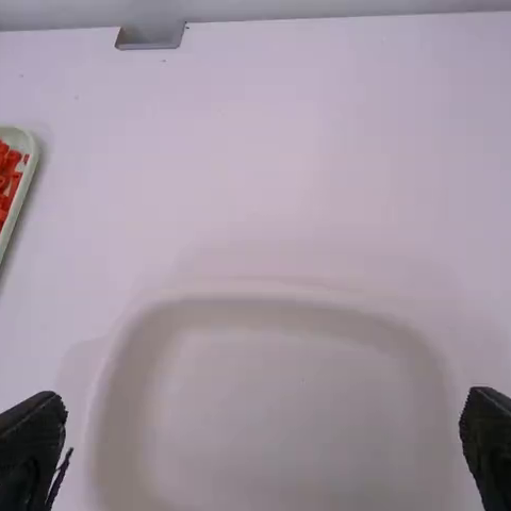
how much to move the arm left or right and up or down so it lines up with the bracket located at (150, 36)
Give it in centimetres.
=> left by 10.9 cm, up by 9.2 cm
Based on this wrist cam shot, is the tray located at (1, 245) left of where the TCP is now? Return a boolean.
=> true
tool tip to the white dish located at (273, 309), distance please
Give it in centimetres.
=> around 14.7 cm
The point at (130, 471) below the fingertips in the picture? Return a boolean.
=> true
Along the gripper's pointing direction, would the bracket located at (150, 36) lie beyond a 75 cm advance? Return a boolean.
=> false
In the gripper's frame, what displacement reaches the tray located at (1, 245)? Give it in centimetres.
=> left by 19.4 cm, down by 5.0 cm, forward by 20.8 cm
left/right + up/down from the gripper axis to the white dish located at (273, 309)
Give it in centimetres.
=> right by 0.4 cm, down by 5.8 cm
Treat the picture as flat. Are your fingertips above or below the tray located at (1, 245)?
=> below
